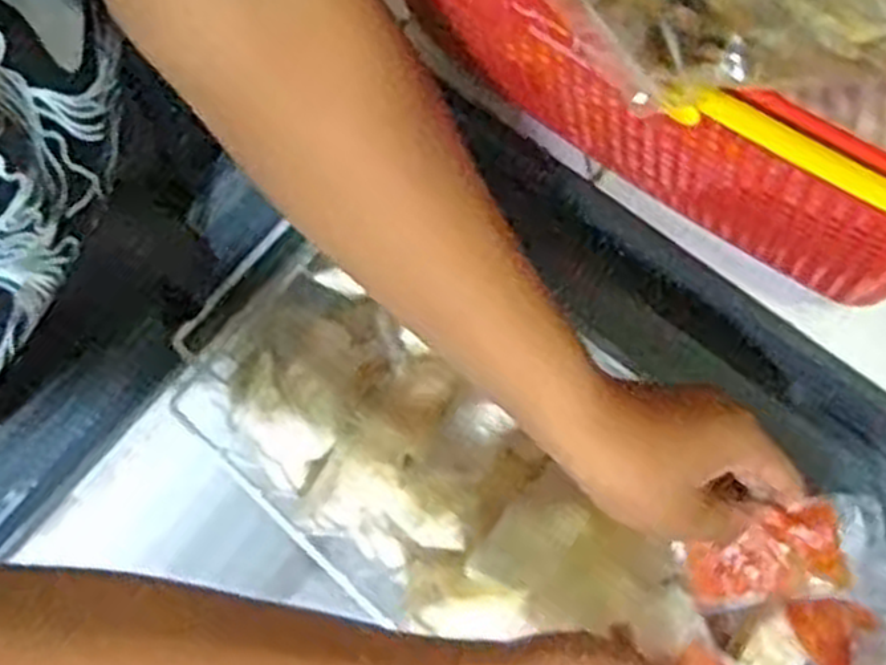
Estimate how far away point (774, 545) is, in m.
0.55
